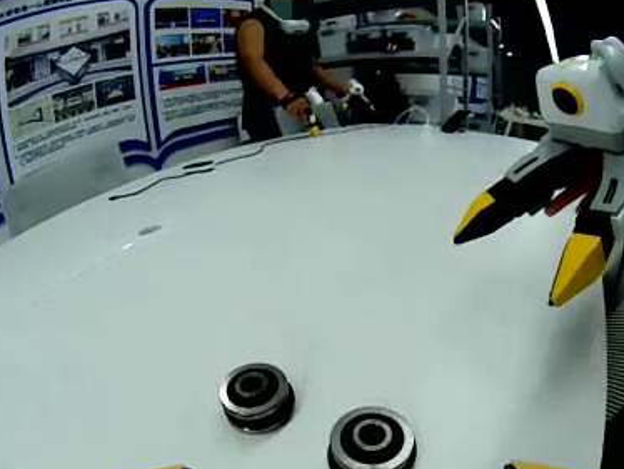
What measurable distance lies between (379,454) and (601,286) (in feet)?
1.01

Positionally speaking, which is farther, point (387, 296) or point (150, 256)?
point (150, 256)

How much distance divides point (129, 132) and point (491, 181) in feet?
6.97

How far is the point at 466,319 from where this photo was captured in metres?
0.25

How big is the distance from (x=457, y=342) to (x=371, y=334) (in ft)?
0.21

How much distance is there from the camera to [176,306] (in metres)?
0.32

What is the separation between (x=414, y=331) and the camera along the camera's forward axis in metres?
0.25

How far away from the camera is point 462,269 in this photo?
325 millimetres

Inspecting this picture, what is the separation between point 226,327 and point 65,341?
17.7 cm

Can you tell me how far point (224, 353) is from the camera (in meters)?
0.25

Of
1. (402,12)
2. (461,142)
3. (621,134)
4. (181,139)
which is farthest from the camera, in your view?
(402,12)

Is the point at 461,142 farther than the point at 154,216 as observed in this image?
Yes

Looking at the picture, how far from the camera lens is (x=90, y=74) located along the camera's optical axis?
1.67 meters

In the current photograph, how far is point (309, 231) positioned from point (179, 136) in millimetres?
2190

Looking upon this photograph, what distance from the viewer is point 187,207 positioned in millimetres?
621

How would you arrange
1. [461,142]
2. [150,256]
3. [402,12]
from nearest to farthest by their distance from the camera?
[150,256] → [461,142] → [402,12]

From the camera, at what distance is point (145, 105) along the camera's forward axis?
2.04 m

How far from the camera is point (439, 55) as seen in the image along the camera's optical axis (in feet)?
6.64

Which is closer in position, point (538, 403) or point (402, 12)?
point (538, 403)

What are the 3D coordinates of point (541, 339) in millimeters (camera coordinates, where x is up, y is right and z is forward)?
(-73, 175, 219)

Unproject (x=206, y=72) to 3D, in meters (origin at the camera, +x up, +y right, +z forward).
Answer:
(1.201, -0.771, 2.308)

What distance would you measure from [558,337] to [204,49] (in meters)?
2.67

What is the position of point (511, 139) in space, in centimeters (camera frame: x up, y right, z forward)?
(44.9, 83.1, 131.5)
